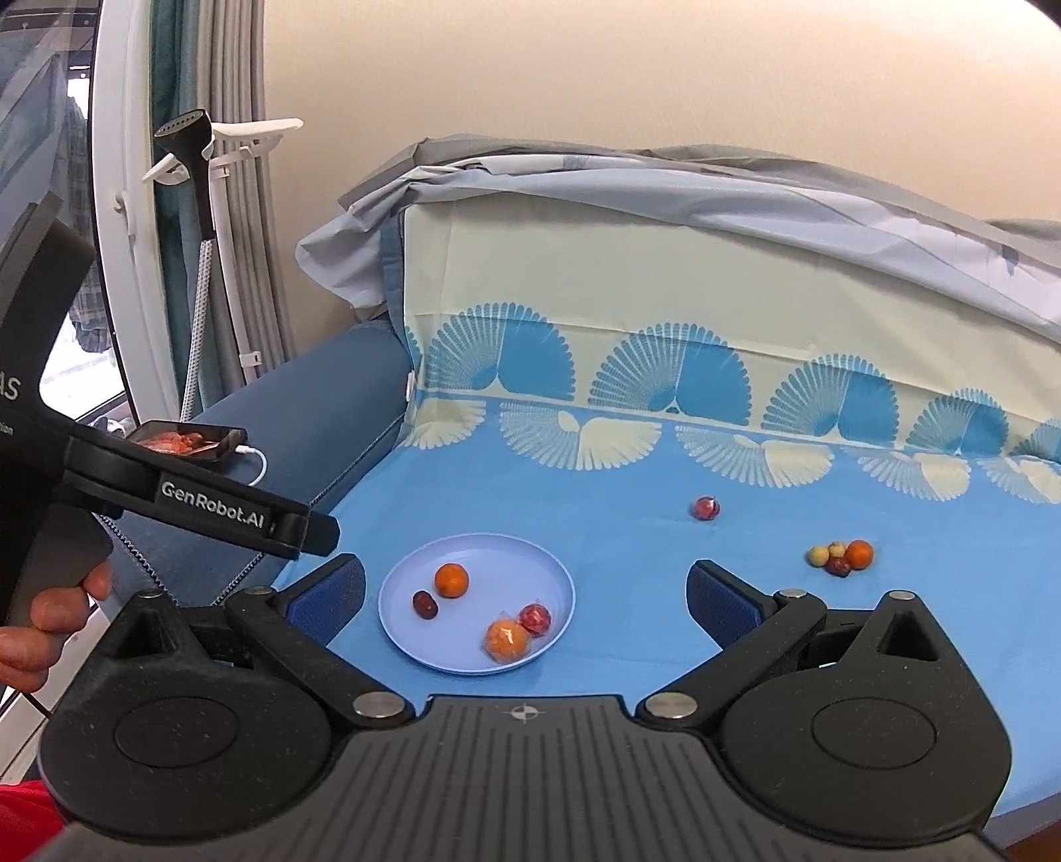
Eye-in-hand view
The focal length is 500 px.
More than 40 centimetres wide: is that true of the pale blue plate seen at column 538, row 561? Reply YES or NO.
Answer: NO
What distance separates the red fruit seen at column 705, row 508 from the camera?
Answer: 60.8 centimetres, roughly.
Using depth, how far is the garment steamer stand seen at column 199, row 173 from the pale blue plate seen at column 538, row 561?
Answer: ~90.2 centimetres
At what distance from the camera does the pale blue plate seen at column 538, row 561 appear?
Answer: 54.2 centimetres, roughly.
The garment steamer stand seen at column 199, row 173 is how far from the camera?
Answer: It's roughly 67.4 centimetres from the lens.
